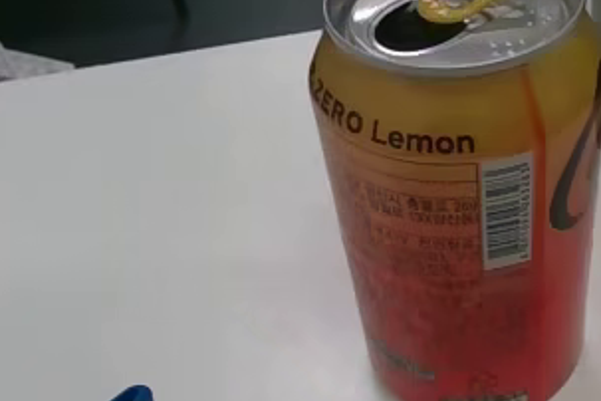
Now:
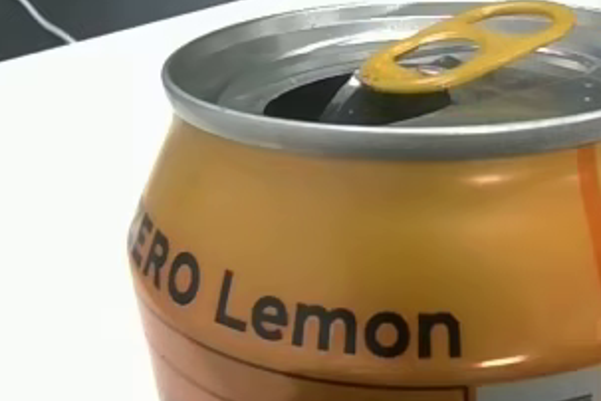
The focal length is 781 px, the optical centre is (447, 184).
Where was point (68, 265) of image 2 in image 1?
[108, 213]
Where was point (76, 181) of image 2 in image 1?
[126, 155]
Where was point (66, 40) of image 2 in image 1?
hidden
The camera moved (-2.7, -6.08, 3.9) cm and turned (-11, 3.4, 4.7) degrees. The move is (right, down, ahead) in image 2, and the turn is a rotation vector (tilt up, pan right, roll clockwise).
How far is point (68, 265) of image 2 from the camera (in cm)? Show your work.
Same point in image 1: (108, 213)
Lens distortion: small
With the camera's turn undone = (108, 213) rotated by (11, -3.4, -4.7) degrees = (46, 92)
Shift in y = 92 - 265 = -173 px
Pixels from centre = 92 - 184 = -92 px
Depth = (focal length * move down - pixels from centre * move ahead) / shift = (781 * (-6.08) - (-92) * 3.9) / (-173) = (-4748.48 - (-358.8)) / (-173) = -4389.68 / (-173) = 25.4 cm
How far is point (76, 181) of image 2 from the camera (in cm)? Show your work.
Same point in image 1: (126, 155)
Lens distortion: small
With the camera's turn undone = (126, 155) rotated by (11, -3.4, -4.7) degrees = (54, 29)
Shift in y = 29 - 181 = -152 px
Pixels from centre = 29 - 184 = -155 px
Depth = (focal length * move down - pixels from centre * move ahead) / shift = (781 * (-6.08) - (-155) * 3.9) / (-152) = (-4748.48 - (-604.5)) / (-152) = -4143.98 / (-152) = 27.3 cm
